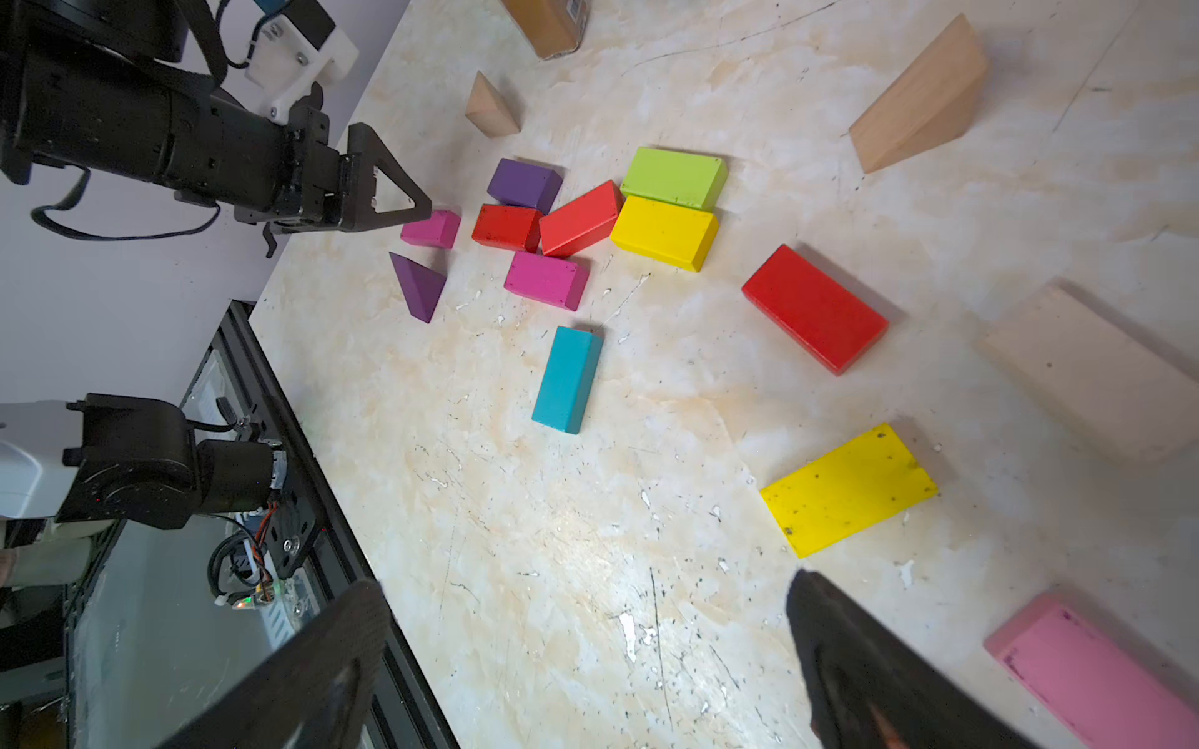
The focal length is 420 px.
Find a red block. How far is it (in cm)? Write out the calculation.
Pixel: (826, 318)
Edges: (763, 263), (864, 350)
Apparent size = √((864 − 763)² + (350 − 263)²) = 133 px
True size ≈ 6.2 cm
Depth = focal length × true size / apparent size = 420 × 6.2 / 133 = 19.6 cm
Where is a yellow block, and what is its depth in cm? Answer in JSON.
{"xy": [868, 479], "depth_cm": 17.9}
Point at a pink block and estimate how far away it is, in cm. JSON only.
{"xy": [547, 279], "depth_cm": 29.3}
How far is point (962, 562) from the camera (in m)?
0.170
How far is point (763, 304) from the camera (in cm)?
21.7
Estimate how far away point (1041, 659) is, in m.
0.144
